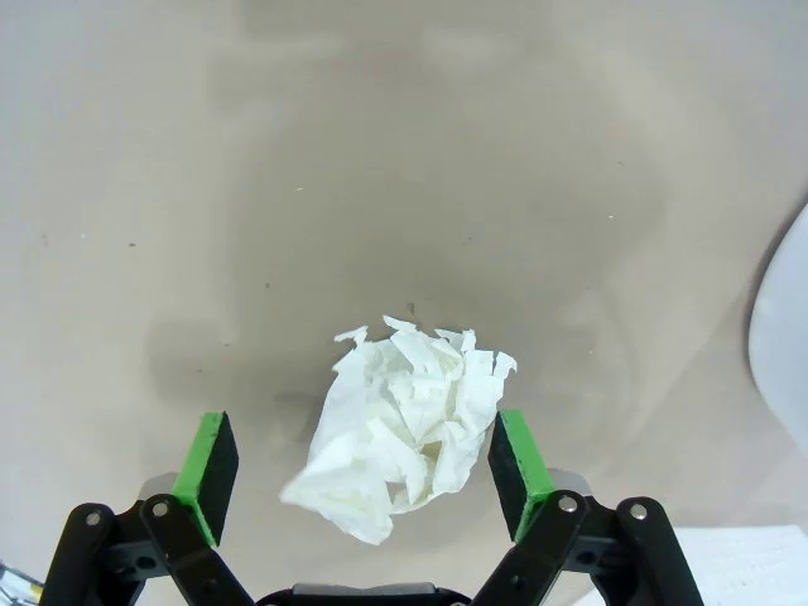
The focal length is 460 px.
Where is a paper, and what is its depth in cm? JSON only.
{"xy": [413, 397], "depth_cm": 12.5}
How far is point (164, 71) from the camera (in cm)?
9.6
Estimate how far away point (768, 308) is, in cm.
12.3
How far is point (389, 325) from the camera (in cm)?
13.6
